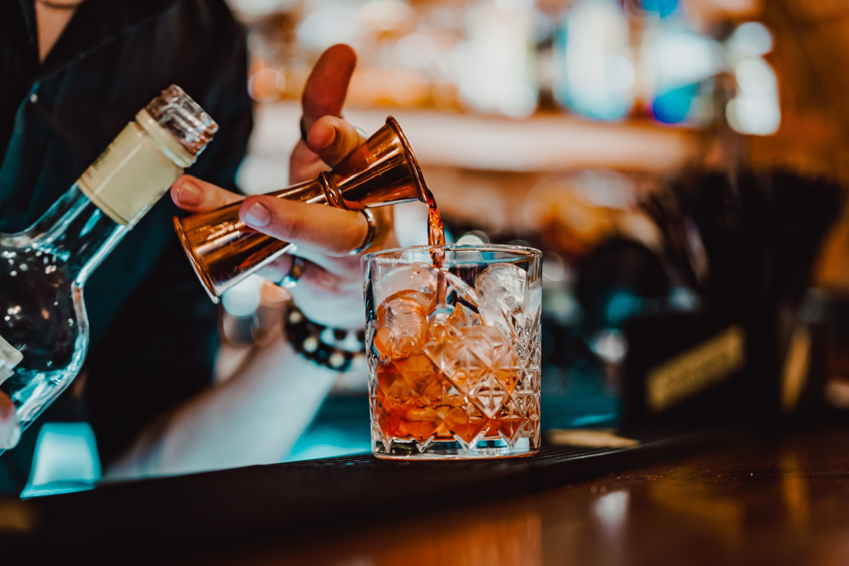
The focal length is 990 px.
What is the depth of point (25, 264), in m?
0.440
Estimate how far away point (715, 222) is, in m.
0.705
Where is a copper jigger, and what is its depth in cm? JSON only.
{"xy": [332, 187], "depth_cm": 44.2}
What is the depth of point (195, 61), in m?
0.686
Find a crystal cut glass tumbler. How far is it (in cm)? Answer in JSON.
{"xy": [453, 350], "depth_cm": 40.8}
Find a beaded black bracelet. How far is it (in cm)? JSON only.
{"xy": [322, 341], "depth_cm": 59.4}
